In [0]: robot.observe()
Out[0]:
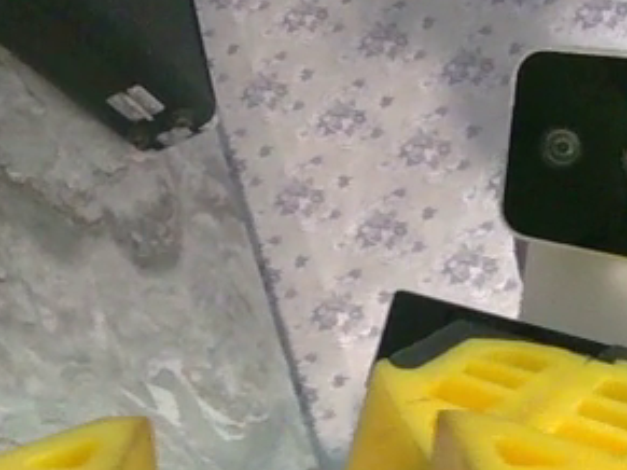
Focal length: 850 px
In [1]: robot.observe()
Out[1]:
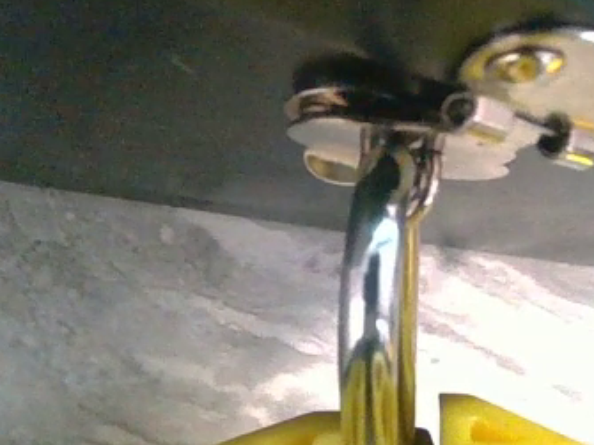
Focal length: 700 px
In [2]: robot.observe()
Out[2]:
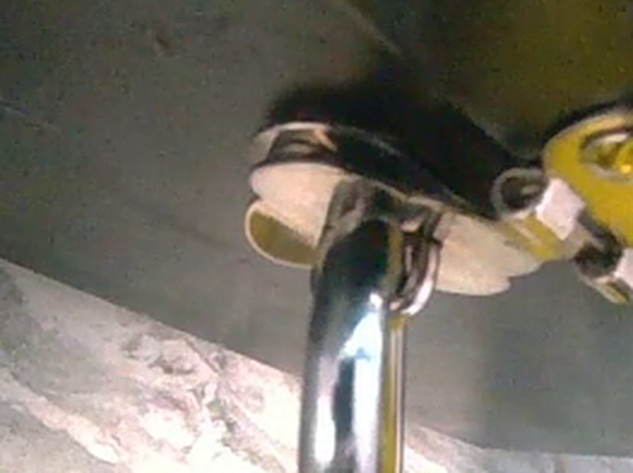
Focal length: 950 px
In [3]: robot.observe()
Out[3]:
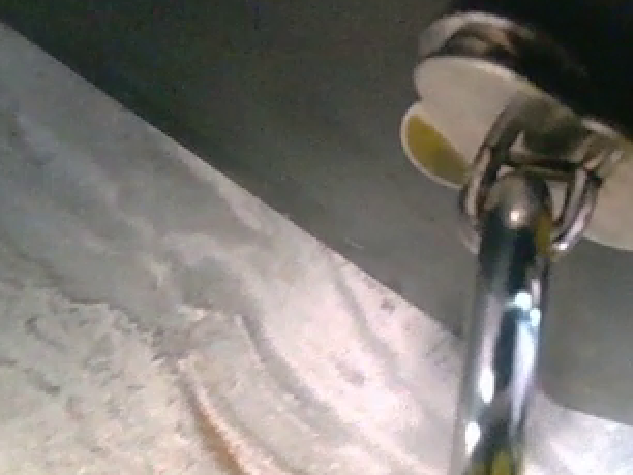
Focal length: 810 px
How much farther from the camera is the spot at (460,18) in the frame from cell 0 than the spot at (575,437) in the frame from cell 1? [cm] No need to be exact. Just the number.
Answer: 64
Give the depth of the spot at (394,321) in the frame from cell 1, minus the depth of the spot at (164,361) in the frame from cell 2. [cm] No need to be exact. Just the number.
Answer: -7
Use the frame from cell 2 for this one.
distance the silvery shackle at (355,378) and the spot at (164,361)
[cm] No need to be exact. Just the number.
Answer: 8
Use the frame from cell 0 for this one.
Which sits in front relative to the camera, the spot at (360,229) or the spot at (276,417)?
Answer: spot at (276,417)
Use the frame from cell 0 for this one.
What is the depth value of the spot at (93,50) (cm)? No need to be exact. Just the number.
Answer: 46
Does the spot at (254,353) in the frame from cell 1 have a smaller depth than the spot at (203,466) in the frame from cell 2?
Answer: Yep.
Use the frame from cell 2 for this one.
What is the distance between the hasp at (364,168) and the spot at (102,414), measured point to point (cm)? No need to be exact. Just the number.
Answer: 8
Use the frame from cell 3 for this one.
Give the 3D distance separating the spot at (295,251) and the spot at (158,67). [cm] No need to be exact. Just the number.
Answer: 4
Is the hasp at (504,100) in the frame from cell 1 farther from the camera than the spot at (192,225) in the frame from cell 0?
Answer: Nope.
